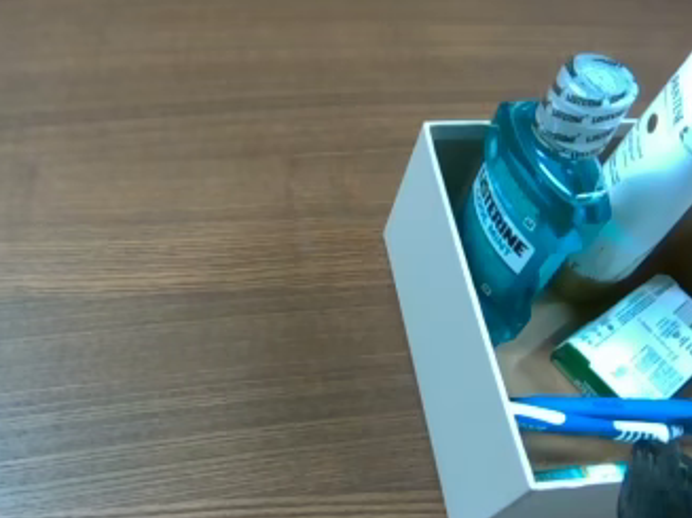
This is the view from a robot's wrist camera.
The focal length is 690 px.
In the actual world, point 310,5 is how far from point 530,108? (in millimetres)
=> about 294 millimetres
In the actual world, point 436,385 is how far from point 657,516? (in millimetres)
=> about 263 millimetres
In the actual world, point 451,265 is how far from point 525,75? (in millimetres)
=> about 284 millimetres
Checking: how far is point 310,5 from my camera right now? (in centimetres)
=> about 55.2 centimetres
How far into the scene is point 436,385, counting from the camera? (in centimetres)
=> about 35.2 centimetres
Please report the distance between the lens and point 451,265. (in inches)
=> about 12.6 inches
